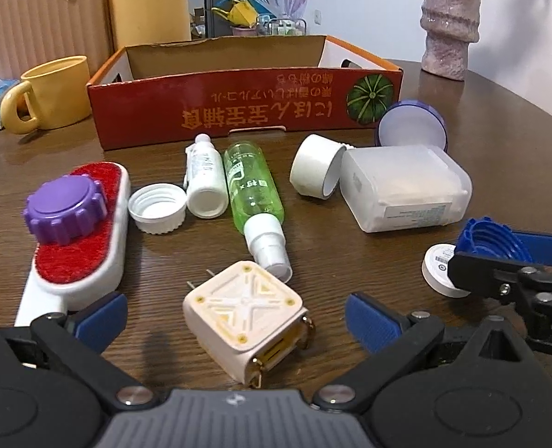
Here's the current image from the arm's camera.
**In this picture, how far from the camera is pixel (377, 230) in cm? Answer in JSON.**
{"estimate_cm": 22.7}

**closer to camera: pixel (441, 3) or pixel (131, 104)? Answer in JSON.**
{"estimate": "pixel (131, 104)"}

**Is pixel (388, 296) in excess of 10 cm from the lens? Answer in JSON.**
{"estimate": true}

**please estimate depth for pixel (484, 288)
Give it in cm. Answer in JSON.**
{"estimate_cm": 14.3}

